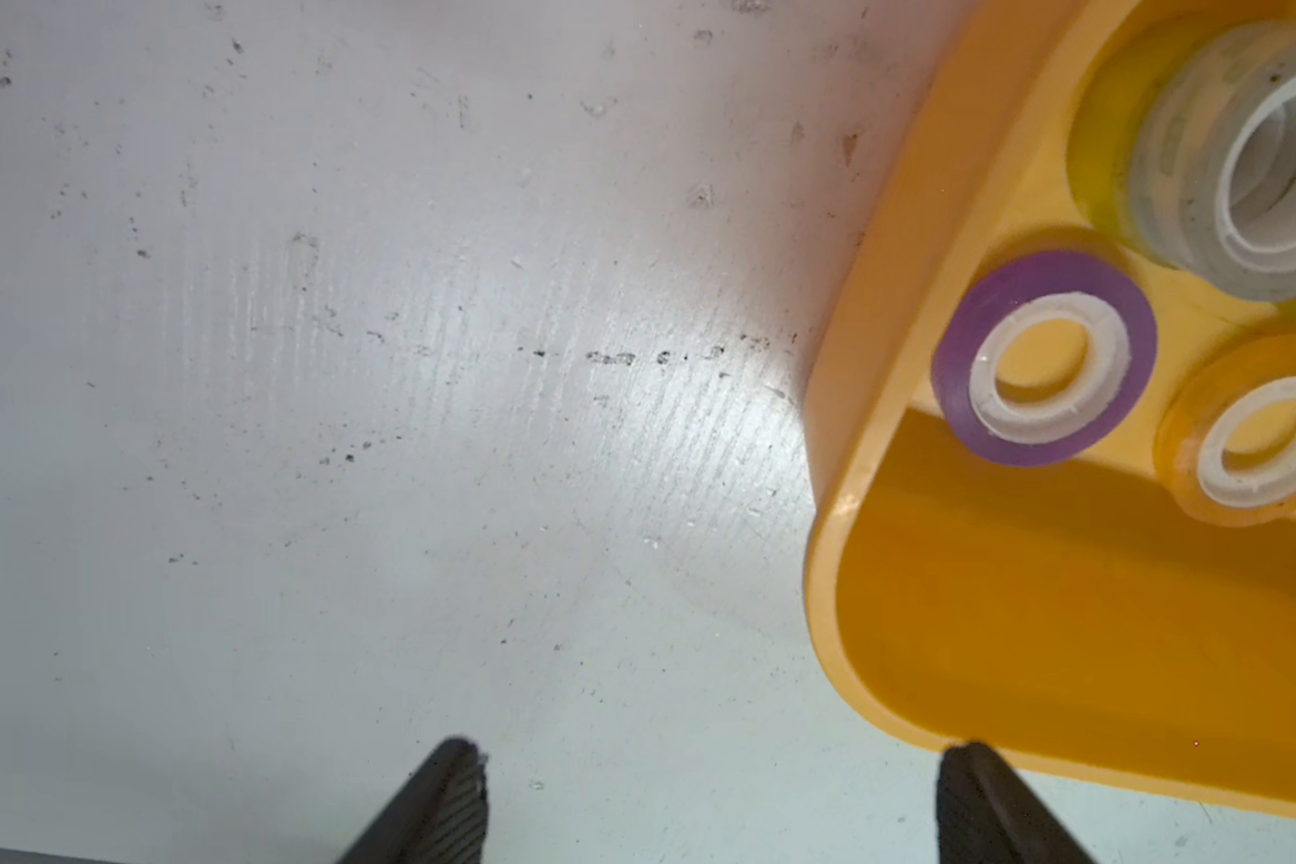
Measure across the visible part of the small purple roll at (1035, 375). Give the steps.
Physical span ≈ 5.3 cm
Edge pixels: (990, 460), (1099, 259)
Span in pixels = √((1099 − 990)² + (460 − 259)²) = 229 px
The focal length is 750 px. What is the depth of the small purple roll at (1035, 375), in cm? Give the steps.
Distance from the camera = focal length × physical span ÷ span in pixels = 750 × 5.3 ÷ 229 = 17.4 cm
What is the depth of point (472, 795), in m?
0.093
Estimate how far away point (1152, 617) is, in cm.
21.4
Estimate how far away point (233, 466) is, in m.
0.191
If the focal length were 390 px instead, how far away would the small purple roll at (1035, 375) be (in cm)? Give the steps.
Distance from the camera = focal length × physical span ÷ span in pixels = 390 × 5.3 ÷ 229 = 9.0 cm
